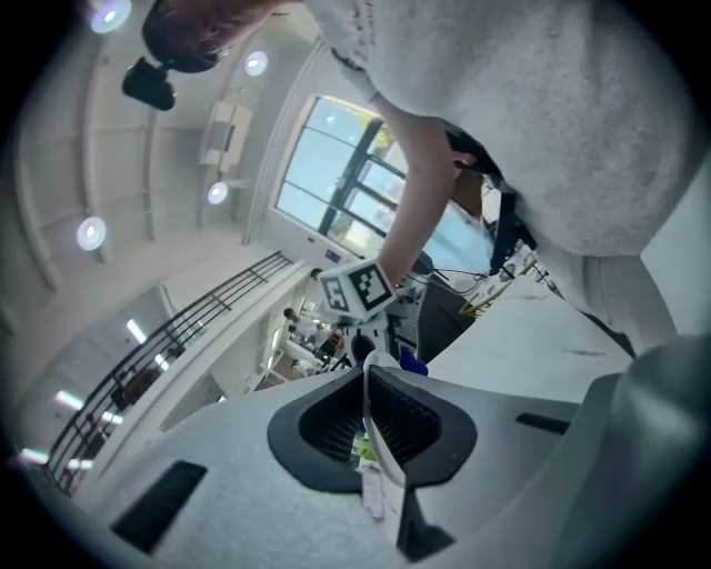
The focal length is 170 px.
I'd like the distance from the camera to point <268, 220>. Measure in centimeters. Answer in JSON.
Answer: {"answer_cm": 476.4}
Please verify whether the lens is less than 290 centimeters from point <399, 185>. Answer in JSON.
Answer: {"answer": false}
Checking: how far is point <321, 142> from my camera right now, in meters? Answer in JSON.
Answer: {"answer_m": 3.627}
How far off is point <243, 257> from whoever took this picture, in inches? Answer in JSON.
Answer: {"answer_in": 176.0}
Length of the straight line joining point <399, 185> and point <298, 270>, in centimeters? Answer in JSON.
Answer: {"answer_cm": 365.3}
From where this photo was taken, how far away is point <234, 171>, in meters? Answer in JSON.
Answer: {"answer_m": 3.539}
